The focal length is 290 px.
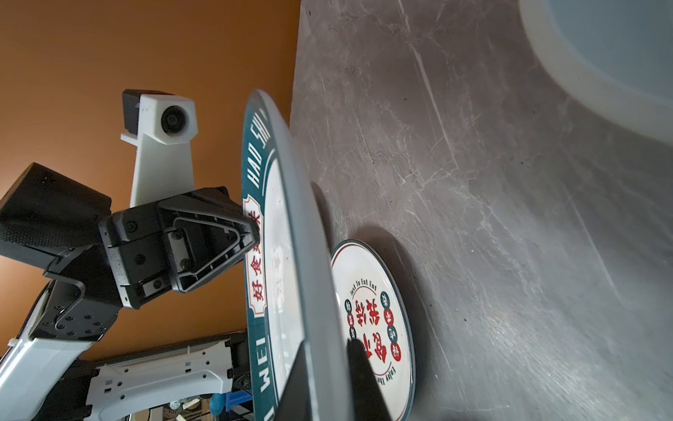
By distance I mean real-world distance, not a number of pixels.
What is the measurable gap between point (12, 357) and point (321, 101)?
0.48 m

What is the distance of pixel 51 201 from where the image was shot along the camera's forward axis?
0.729ft

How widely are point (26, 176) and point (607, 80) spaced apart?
34.5cm

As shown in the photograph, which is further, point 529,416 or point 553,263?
point 529,416

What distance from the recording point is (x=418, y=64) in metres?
0.28

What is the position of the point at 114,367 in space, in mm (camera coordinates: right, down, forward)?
(-337, 222, 449)

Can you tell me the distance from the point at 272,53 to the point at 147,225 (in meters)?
0.53

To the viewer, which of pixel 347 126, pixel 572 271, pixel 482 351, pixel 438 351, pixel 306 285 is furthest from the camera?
pixel 347 126

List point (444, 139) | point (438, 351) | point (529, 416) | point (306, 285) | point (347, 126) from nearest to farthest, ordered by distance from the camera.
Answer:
point (306, 285) → point (529, 416) → point (444, 139) → point (438, 351) → point (347, 126)

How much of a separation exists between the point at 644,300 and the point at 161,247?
290mm

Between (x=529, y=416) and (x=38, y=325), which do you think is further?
(x=38, y=325)

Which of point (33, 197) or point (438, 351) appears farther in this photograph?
point (438, 351)

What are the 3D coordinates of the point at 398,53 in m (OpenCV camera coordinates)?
(0.068, -0.163, 0.309)

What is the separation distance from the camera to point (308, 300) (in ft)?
0.24

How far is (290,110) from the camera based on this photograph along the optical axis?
656 millimetres

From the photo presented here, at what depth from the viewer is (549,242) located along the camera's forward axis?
18.8cm

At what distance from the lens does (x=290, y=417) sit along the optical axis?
66mm

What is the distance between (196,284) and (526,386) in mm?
239

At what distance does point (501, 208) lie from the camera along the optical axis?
214mm

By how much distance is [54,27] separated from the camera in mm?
467

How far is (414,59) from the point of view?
0.942ft

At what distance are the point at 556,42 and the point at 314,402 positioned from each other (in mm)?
127

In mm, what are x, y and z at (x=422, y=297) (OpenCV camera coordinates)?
(84, 79, 292)
